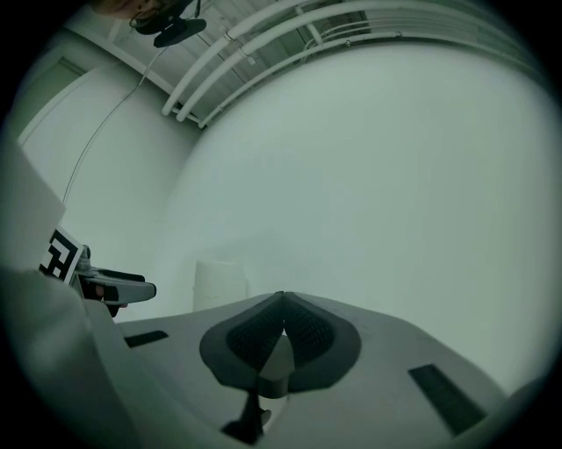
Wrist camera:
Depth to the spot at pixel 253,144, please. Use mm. About 401 millimetres
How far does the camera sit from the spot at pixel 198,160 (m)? About 0.745 metres
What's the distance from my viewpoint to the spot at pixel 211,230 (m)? About 0.342 metres
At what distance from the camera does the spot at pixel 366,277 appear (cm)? About 13.7 centimetres
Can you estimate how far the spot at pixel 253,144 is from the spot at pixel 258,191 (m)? About 0.228 metres
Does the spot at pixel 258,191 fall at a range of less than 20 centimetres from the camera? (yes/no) No
